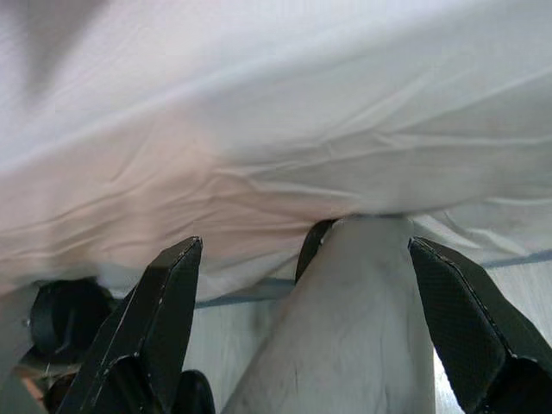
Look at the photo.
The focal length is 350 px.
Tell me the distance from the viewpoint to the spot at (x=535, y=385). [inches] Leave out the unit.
2.5
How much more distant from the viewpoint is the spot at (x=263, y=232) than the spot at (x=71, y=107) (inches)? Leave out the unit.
2.4
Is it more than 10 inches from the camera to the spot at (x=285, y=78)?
Nope
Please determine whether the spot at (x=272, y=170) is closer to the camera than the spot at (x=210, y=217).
Yep
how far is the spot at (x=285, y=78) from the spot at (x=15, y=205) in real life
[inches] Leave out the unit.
6.9
